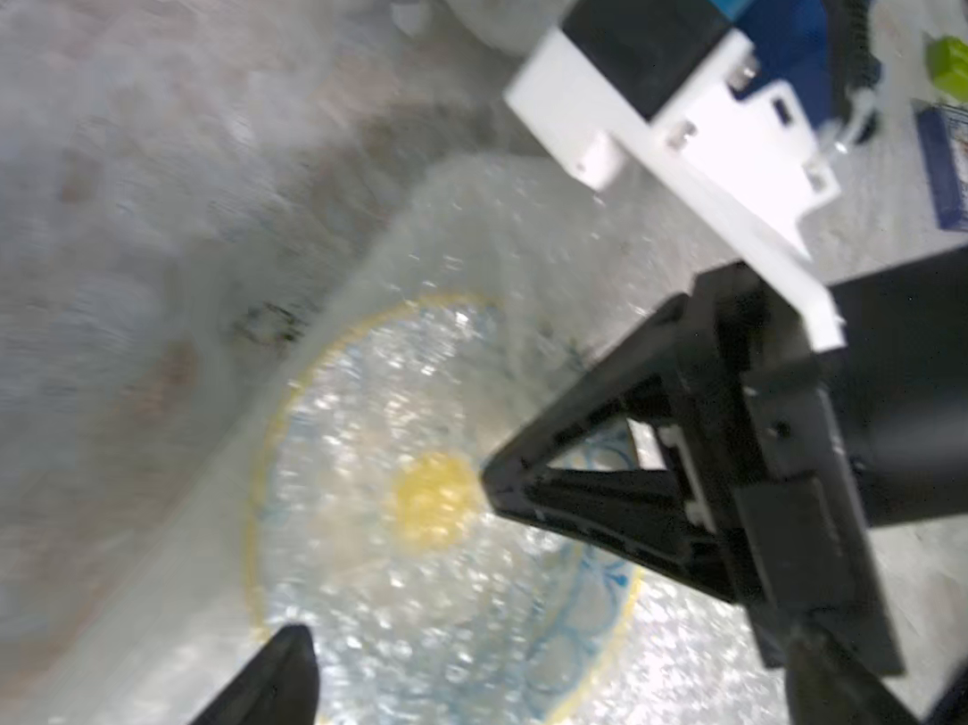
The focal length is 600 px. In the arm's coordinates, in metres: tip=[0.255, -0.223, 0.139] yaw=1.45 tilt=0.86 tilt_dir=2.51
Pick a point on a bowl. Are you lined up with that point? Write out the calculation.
Bowl: at (409, 572)
Spot straight below the gripper: (396, 561)
Offset right in the image ~ 0.003 m
Offset up in the image ~ -0.004 m
Image right, in the arm's axes = (cos(yaw), sin(yaw)) = (cos(1.45), sin(1.45)) = (0.121, 0.993)
Image up, in the arm's axes = (-sin(yaw), cos(yaw)) = (-0.993, 0.121)
Move = offset right * image right + offset up * image up = 0.003 * (0.121, 0.993) + (-0.004) * (-0.993, 0.121) = (0.004, 0.002) m
Target = tip + move = (0.255, -0.223) + (0.004, 0.002) = (0.259, -0.221) m
Distance to move = sqrt(0.004**2 + 0.002**2) = 0.004 m
Lined up (within 0.02 m)? 0.004 < 0.02, so yes
